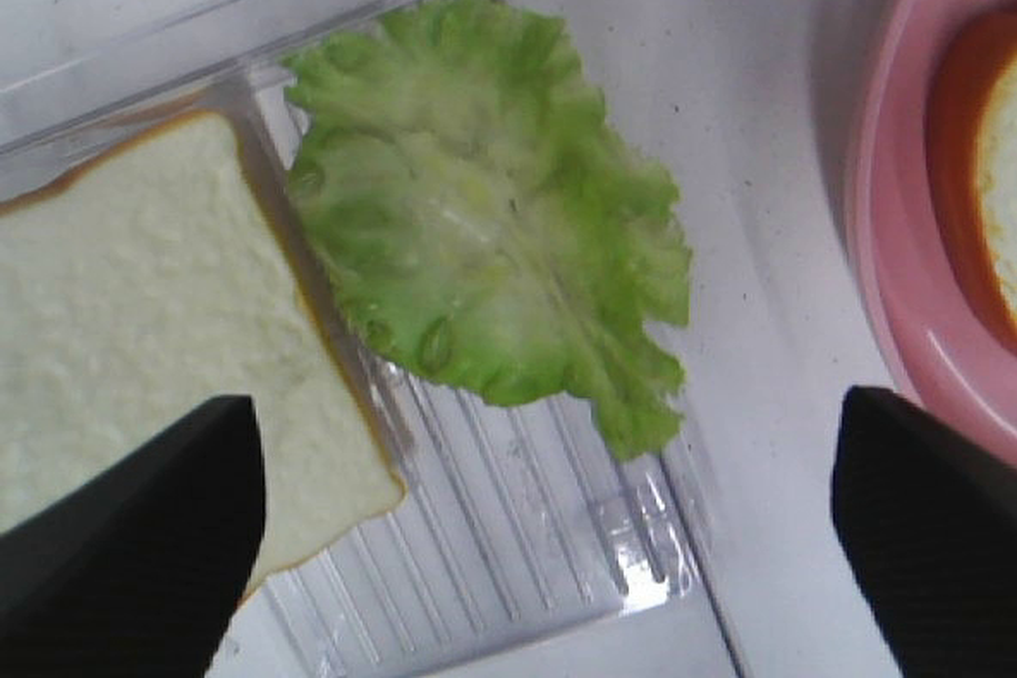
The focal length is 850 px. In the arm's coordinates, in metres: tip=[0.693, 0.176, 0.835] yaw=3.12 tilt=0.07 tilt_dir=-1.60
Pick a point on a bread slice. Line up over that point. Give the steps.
Bread slice: at (150, 296)
Where the gripper would land: (540, 269)
Gap right in the image: about -0.081 m
Gap up in the image: about -0.001 m
Image right, in the arm's axes = (cos(yaw), sin(yaw)) = (cos(3.12), sin(3.12)) = (-1.000, 0.022)
Image up, in the arm's axes = (-sin(yaw), cos(yaw)) = (-0.022, -1.000)
Move = gap right * image right + gap up * image up = -0.081 * (-1.000, 0.022) + (-0.001) * (-0.022, -1.000) = (0.081, -0.001) m
Target = tip + move = (0.693, 0.176) + (0.081, -0.001) = (0.774, 0.175) m
Length of the move = sqrt(0.081^2 + (-0.001)^2) = 0.081 m
Lined up before the move (within 0.02 m)? 0.081 >= 0.02, so no
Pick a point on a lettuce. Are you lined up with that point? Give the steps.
Lettuce: at (499, 244)
Where the gripper would land: (540, 269)
Gap right in the image: about -0.010 m
Gap up in the image: about 0.005 m
Image right, in the arm's axes = (cos(yaw), sin(yaw)) = (cos(3.12), sin(3.12)) = (-1.000, 0.022)
Image up, in the arm's axes = (-sin(yaw), cos(yaw)) = (-0.022, -1.000)
Move = gap right * image right + gap up * image up = -0.010 * (-1.000, 0.022) + 0.005 * (-0.022, -1.000) = (0.010, -0.005) m
Target = tip + move = (0.693, 0.176) + (0.010, -0.005) = (0.703, 0.171) m
Length of the move = sqrt(0.010^2 + (-0.005)^2) = 0.011 m
Lined up (within 0.02 m)? 0.011 < 0.02, so yes
